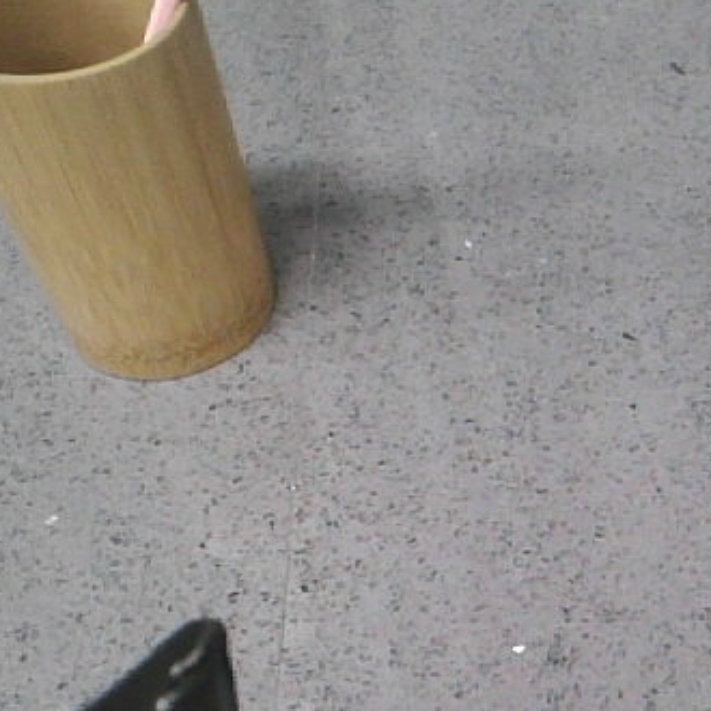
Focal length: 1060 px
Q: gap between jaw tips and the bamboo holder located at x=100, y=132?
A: About 24.4 centimeters
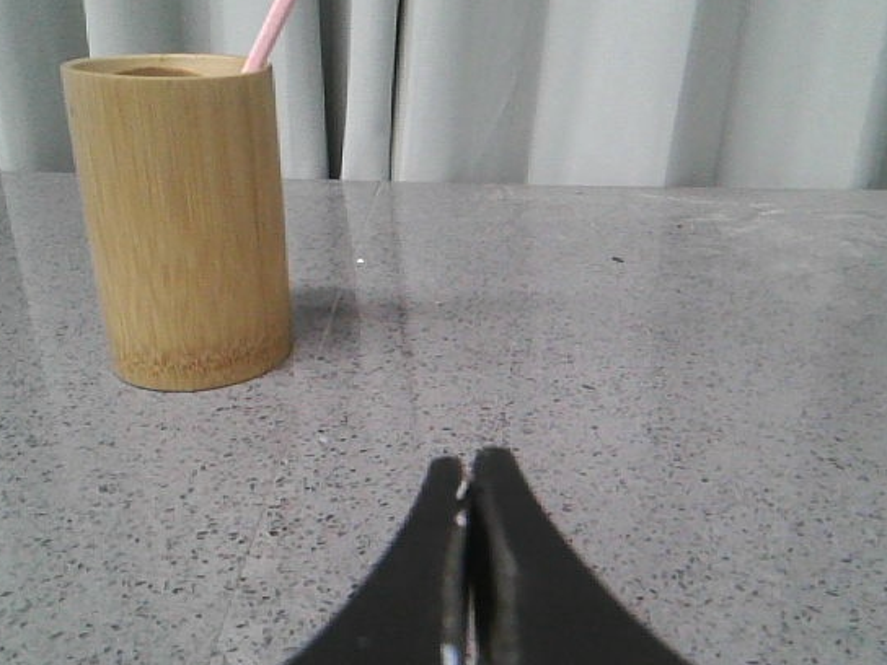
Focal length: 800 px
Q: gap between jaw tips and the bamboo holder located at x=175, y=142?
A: About 22.7 centimeters
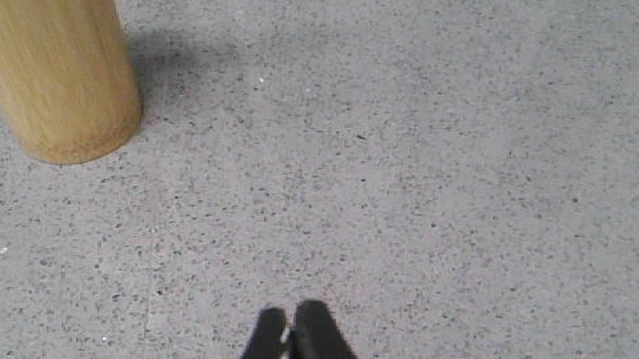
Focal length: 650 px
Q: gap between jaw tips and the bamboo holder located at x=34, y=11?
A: About 24.6 centimeters
